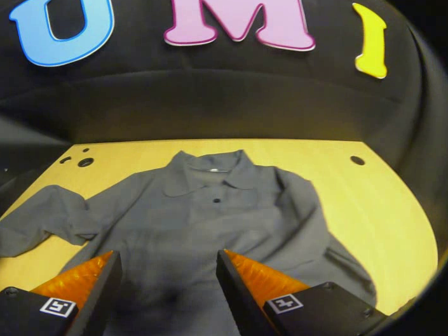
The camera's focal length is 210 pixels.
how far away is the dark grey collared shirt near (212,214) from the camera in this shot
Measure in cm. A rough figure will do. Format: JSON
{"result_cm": 37}

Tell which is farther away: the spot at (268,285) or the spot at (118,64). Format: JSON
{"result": "spot at (118,64)"}

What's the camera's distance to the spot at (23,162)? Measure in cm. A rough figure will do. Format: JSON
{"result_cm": 47}

